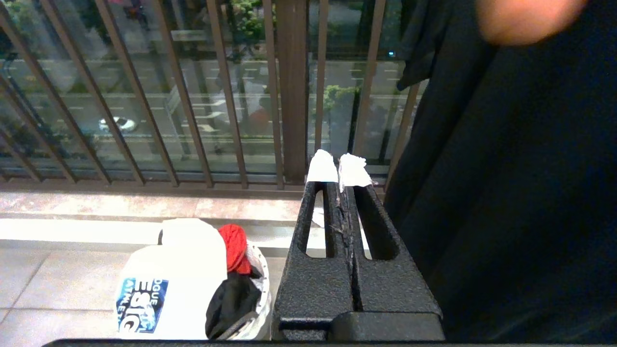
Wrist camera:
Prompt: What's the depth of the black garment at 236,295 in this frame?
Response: Approximately 33.3 in

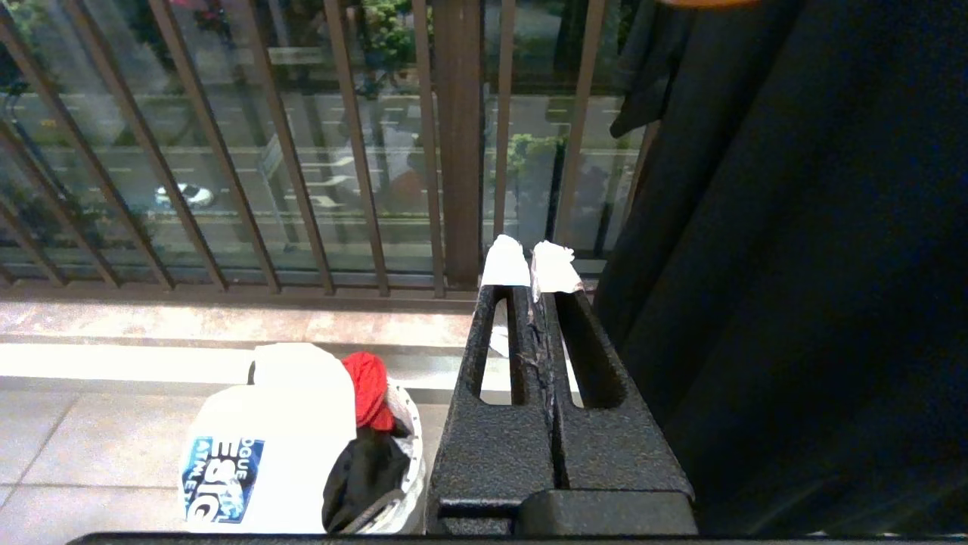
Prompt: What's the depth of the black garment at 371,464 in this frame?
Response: Approximately 33.3 in

